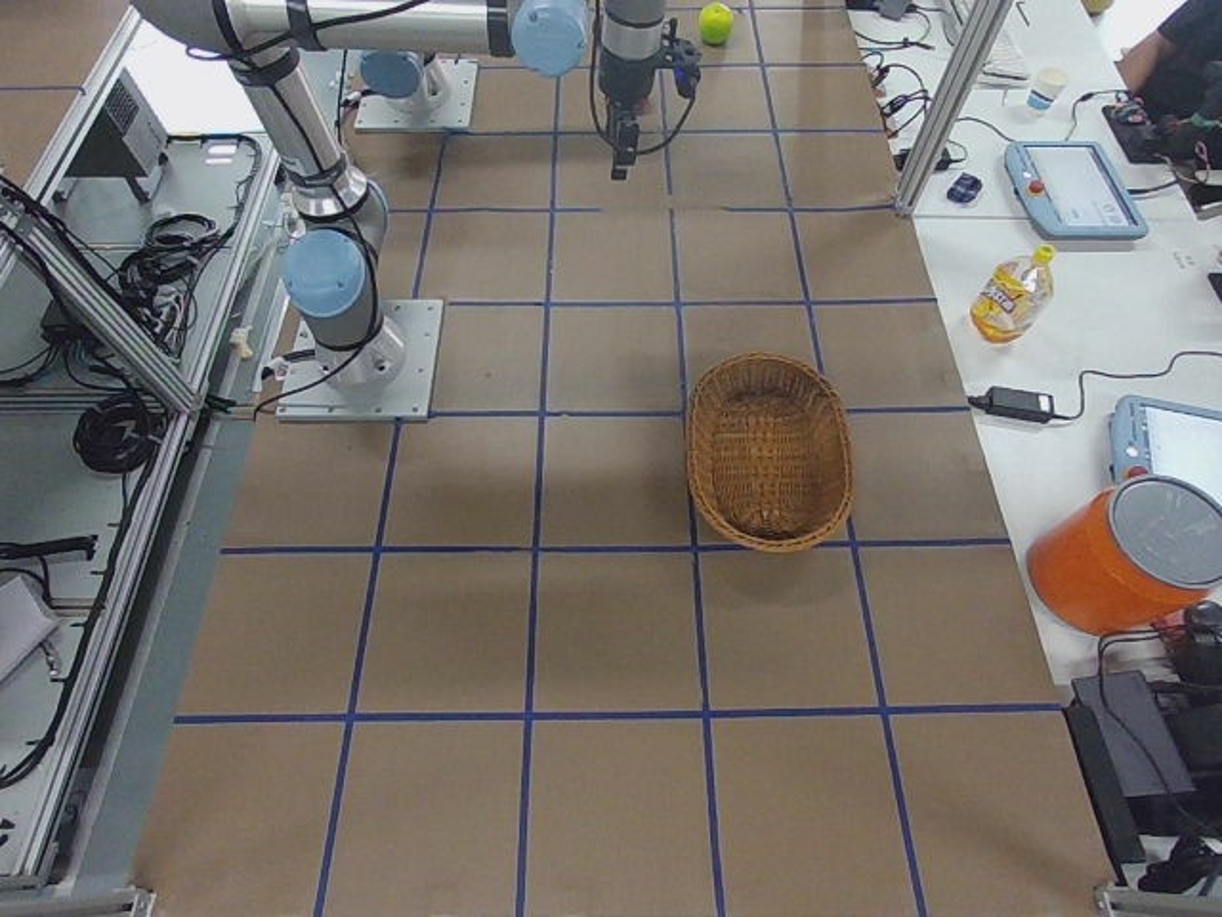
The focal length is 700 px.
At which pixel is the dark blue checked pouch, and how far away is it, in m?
(967, 186), 1.524 m
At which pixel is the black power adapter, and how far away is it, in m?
(1018, 404), 1.254 m
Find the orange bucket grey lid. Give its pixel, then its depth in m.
(1137, 553), 0.917 m
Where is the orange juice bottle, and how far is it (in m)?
(1016, 295), 1.261 m
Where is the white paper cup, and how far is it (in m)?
(1053, 83), 1.639 m
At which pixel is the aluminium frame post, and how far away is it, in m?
(978, 44), 1.107 m
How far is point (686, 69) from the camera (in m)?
0.904
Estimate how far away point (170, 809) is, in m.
0.890
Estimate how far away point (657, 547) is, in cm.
106.2
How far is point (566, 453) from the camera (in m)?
1.146
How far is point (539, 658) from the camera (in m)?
0.983
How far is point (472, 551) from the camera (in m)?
1.063
